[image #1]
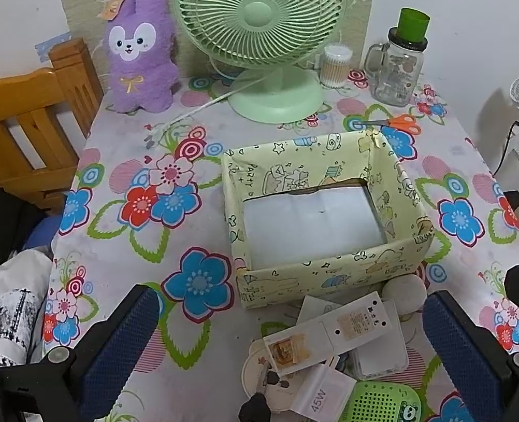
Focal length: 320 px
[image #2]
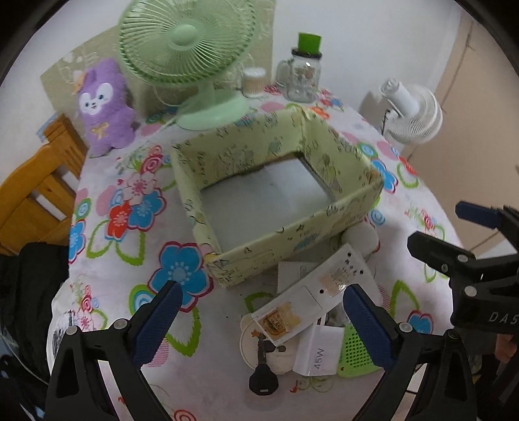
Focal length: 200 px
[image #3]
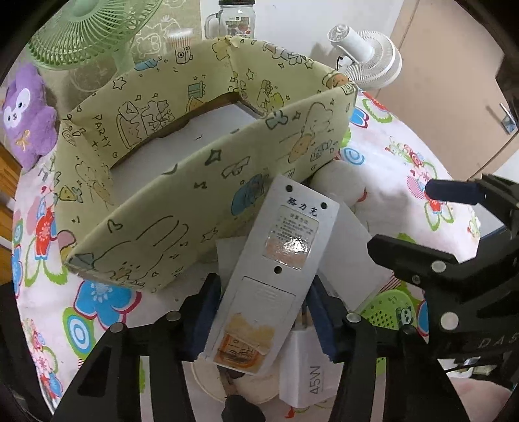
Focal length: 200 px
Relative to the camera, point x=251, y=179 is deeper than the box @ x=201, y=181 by 29 mm.
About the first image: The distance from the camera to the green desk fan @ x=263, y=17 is 321 mm.
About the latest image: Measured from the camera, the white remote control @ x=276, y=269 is 107 mm away.
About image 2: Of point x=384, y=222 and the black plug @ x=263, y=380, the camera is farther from point x=384, y=222.
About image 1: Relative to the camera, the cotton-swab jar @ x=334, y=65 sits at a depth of 536 mm.
